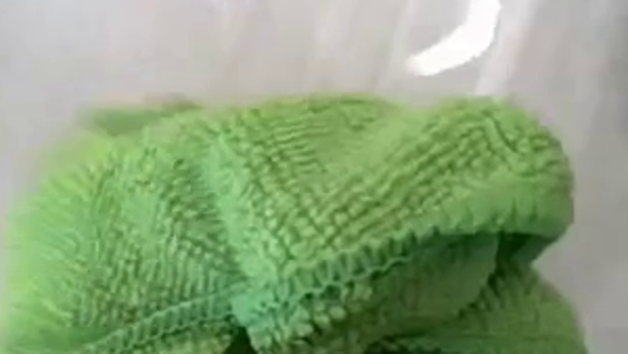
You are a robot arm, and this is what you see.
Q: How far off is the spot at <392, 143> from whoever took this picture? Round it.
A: Approx. 10 cm.
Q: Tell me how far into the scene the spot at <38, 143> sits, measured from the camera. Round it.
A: Approx. 18 cm.
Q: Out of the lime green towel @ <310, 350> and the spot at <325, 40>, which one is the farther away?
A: The spot at <325, 40>.
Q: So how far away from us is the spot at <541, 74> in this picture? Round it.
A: Approx. 18 cm.
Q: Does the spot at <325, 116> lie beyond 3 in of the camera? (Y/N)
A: Y.
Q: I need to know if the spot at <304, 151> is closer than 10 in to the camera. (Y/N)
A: Y.
